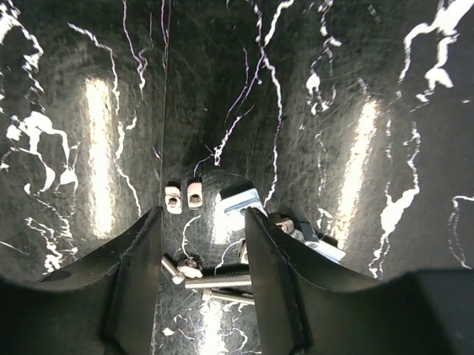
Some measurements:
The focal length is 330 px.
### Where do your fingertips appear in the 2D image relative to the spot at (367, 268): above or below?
Above

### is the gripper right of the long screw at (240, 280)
No

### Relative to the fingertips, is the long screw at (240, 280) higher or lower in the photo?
Lower

